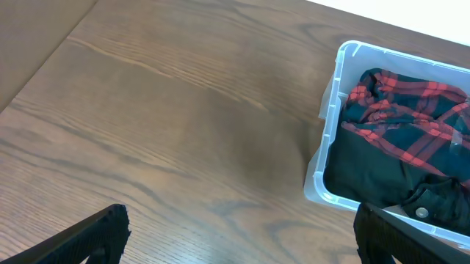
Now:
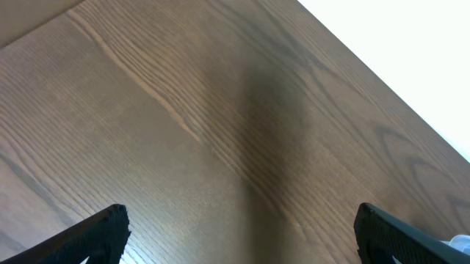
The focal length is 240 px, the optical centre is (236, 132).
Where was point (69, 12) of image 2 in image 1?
[67, 38]
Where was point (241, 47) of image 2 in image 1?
[181, 15]
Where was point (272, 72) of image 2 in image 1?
[207, 21]
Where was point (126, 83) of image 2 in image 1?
[114, 62]
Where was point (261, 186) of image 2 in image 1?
[223, 89]
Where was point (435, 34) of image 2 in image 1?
out of view
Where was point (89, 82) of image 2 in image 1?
[92, 70]
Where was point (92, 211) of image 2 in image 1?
[118, 137]
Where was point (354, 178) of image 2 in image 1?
[293, 63]
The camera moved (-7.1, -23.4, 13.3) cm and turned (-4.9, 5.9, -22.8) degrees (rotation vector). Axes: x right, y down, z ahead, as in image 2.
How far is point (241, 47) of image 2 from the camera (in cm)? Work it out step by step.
Same point in image 1: (181, 15)
Lens distortion: small
With the camera's turn undone = (181, 15) rotated by (4.9, -5.9, 22.8) degrees = (210, -32)
Shift in y = -32 - 47 = -79 px
Pixels from centre = -32 - 132 = -164 px
Depth = (focal length × move down - pixels from centre × move ahead) / shift = (240 × (-23.4) - (-164) × 13.3) / (-79) = (-5616 - (-2181.2)) / (-79) = -3434.8 / (-79) = 43.5 cm
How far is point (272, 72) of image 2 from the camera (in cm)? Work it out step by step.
Same point in image 1: (207, 21)
Lens distortion: small
With the camera's turn undone = (207, 21) rotated by (4.9, -5.9, 22.8) degrees = (233, -13)
Shift in y = -13 - 72 = -85 px
Pixels from centre = -13 - 132 = -145 px
Depth = (focal length × move down - pixels from centre × move ahead) / shift = (240 × (-23.4) - (-145) × 13.3) / (-85) = (-5616 - (-1928.5)) / (-85) = -3687.5 / (-85) = 43.4 cm
